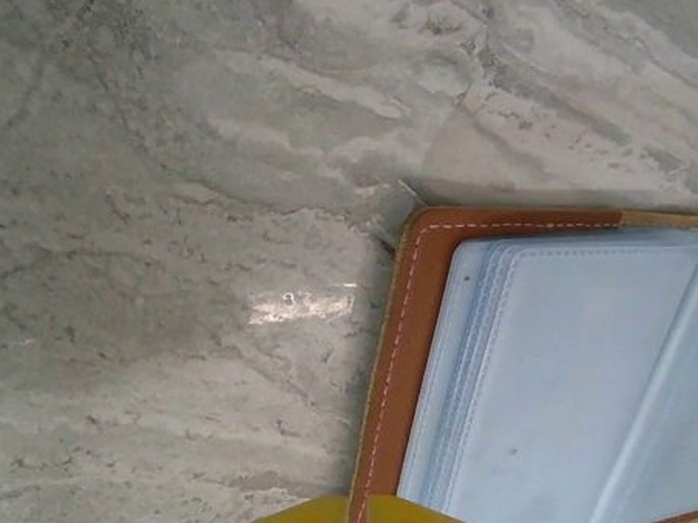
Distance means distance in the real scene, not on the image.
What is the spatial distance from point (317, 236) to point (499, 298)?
0.121 ft

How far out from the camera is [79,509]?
11.1 cm

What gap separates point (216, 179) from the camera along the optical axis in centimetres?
9.8

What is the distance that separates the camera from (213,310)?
0.107 m

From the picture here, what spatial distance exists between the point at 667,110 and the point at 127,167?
0.367 ft

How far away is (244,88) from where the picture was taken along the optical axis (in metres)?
0.094

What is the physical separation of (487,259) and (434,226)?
0.040 feet

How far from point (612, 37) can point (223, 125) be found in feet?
0.254

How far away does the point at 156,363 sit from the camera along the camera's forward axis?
106mm

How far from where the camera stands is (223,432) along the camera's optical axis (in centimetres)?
11.8

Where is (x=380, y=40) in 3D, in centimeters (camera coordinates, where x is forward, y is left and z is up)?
(10.0, -0.5, 3.6)

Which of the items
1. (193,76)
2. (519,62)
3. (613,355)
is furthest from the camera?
(613,355)

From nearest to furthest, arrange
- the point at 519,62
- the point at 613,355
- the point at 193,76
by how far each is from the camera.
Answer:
the point at 193,76 < the point at 519,62 < the point at 613,355

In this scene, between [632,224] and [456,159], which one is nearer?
[456,159]

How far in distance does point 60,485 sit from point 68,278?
0.136 feet

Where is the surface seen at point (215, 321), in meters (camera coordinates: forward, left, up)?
(0.108, 0.024, -0.011)

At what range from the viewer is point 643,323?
0.138 metres

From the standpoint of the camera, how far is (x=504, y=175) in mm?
121

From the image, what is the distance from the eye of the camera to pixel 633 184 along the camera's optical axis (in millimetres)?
138

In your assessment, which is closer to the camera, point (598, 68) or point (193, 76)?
point (193, 76)

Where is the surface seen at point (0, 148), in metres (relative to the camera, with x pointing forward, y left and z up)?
(0.084, 0.048, 0.015)

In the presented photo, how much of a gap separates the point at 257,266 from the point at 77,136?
3.5 centimetres

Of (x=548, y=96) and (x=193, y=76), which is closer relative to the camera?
(x=193, y=76)
